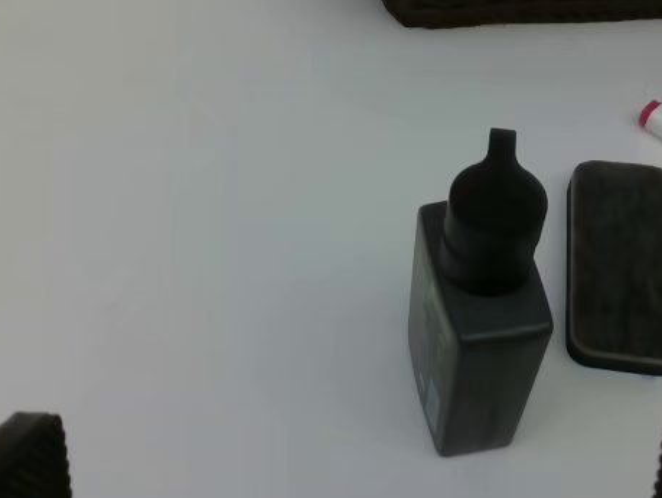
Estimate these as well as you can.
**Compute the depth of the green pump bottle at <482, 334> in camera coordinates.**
Its depth is about 29.7 cm.

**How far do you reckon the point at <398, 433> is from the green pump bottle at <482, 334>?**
Straight line: 10.9 cm.

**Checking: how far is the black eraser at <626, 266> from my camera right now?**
About 40.8 cm.

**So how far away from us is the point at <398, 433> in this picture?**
Close to 39.0 cm.

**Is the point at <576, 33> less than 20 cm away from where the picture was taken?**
Nope

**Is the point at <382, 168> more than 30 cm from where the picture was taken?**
Yep

